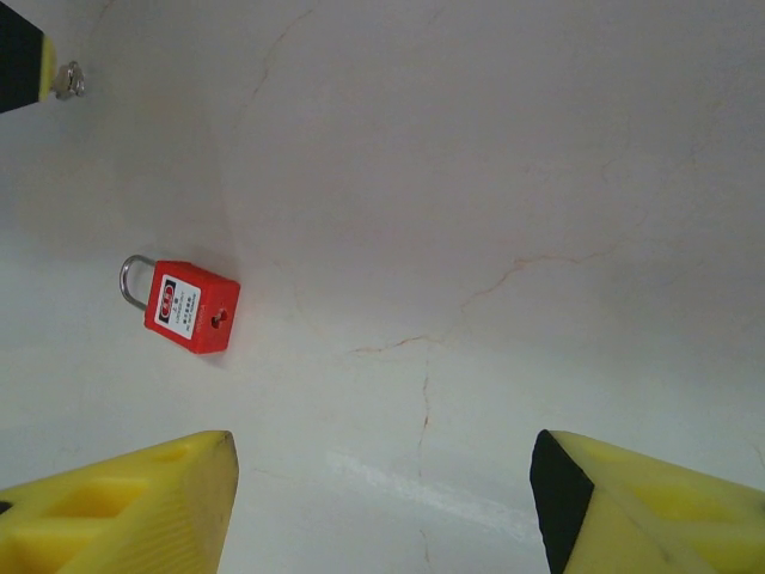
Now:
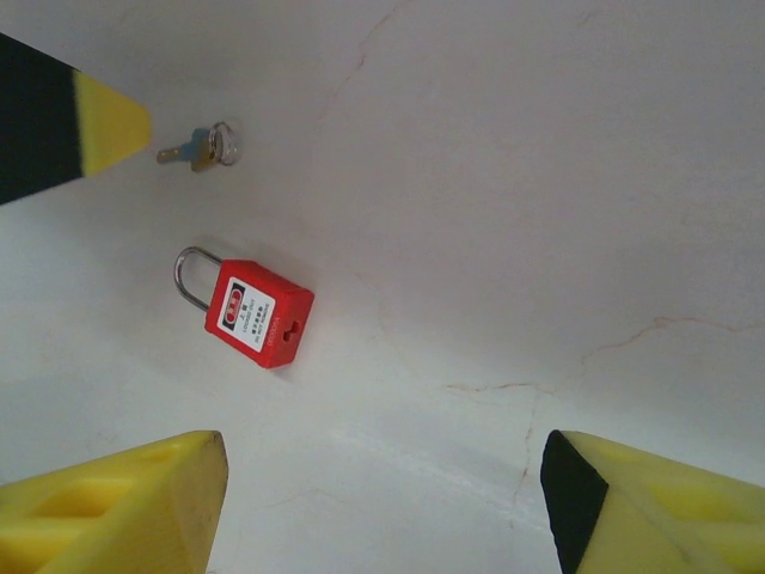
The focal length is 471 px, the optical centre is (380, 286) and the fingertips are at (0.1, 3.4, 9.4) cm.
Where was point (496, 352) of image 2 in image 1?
[392, 312]
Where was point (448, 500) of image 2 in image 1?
[365, 459]
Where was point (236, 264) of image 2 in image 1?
[168, 263]
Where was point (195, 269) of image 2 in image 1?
[139, 277]
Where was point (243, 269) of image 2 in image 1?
[173, 266]
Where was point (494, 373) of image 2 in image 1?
[392, 333]
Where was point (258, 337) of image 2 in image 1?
[189, 326]
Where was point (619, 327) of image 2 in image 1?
[488, 273]
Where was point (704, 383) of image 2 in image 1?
[561, 313]
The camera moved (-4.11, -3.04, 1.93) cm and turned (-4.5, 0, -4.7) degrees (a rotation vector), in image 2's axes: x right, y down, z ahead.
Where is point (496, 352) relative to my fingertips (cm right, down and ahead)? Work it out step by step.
Match in image 1: (392, 312)
Lens distortion: small
Corrected for the turn = (392, 312) rotated by (4.5, 0, 4.7) degrees = (391, 276)
Parallax in x = 391 − 496 = -105 px
Pixels from centre = 391 − 380 = 11 px
Depth = (focal length × move right − pixels from centre × move ahead) / parallax = (471 × (-4.11) − 11 × 1.93) / (-105) = (-1935.81 − 21.23) / (-105) = -1957.04 / (-105) = 18.6 cm
Right of the camera = (x − centre x) × depth / focal length = (496 − 380) × 18.6 / 471 = 4.6 cm
Down from the camera = (y − centre y) × depth / focal length = (352 − 286) × 18.6 / 471 = 2.6 cm
Offset = (right, down, depth) − fingertips = (4.6, 2.6, 18.6) − (0.1, 3.4, 9.4) = (4.5, -0.8, 9.2) cm
Would closing now pinch that exact spot? no
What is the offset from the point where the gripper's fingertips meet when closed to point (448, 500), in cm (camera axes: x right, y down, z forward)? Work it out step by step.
Match in image 1: (365, 459)
Lens distortion: small
Corrected for the turn = (365, 459) rotated by (4.5, 0, 4.7) degrees = (353, 416)
Parallax in x = 353 − 448 = -95 px
Pixels from centre = 353 − 380 = -27 px
Depth = (focal length × move right − pixels from centre × move ahead) / parallax = (471 × (-4.11) − (-27) × 1.93) / (-95) = (-1935.81 − (-52.11)) / (-95) = -1883.7 / (-95) = 19.8 cm
Right of the camera = (x − centre x) × depth / focal length = (448 − 380) × 19.8 / 471 = 2.9 cm
Down from the camera = (y − centre y) × depth / focal length = (500 − 286) × 19.8 / 471 = 9.0 cm
Offset = (right, down, depth) − fingertips = (2.9, 9.0, 19.8) − (0.1, 3.4, 9.4) = (2.8, 5.6, 10.4) cm
Would closing now pinch that exact spot? no
